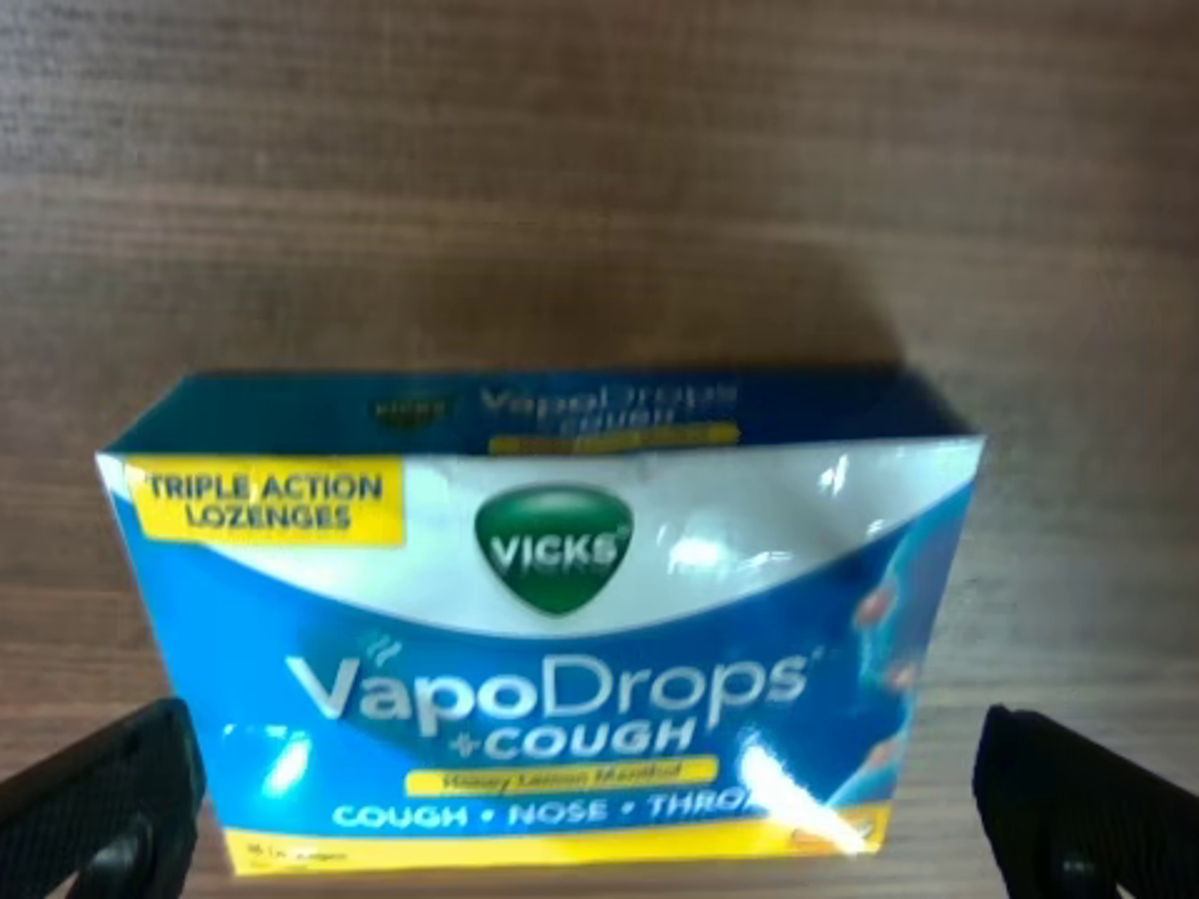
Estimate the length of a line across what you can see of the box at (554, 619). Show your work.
True span ≈ 10.5 cm
Opposite edges: (152, 624), (932, 616)
Apparent span = √((932 − 152)² + (624 − 616)²) = 780 px
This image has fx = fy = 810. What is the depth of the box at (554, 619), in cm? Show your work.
Depth = focal length × true span ÷ apparent span = 810 × 10.5 ÷ 780 = 10.9 cm
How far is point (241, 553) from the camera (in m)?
0.10
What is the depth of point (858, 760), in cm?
12.3
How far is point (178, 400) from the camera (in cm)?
11.2
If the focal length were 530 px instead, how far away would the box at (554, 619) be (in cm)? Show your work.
Depth = focal length × true span ÷ apparent span = 530 × 10.5 ÷ 780 = 7.1 cm
